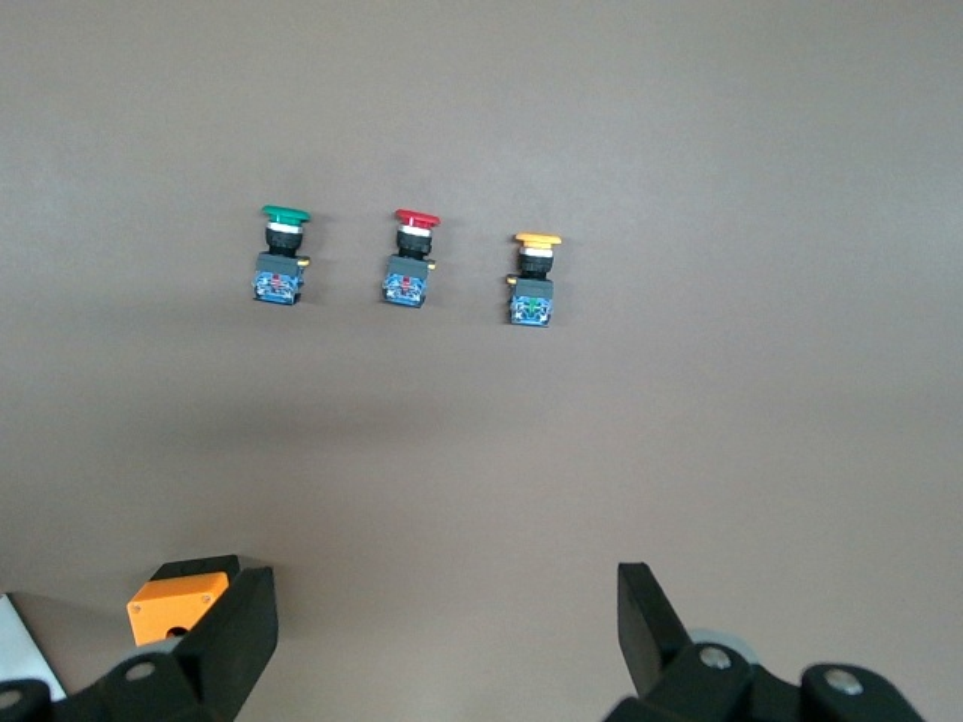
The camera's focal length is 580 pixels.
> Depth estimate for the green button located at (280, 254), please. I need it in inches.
around 18.7 inches
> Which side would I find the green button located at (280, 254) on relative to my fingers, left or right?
left
